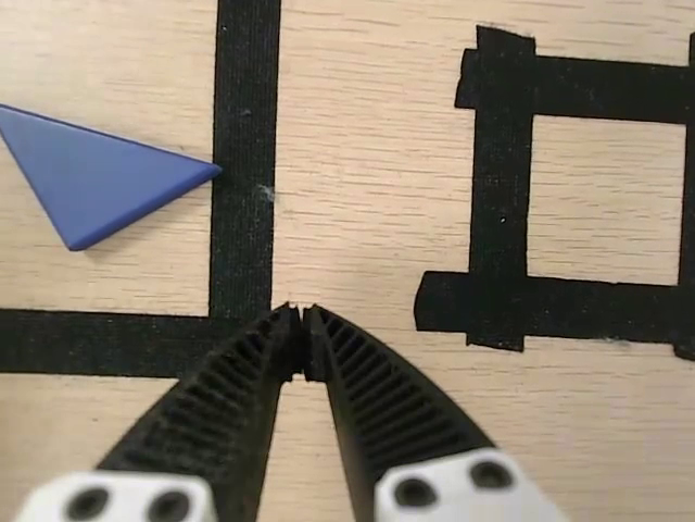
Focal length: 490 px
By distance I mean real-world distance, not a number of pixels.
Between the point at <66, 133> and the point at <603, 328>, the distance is 6.6in.
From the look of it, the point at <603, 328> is 6.1in from the camera.
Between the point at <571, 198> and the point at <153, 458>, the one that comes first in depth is the point at <153, 458>.
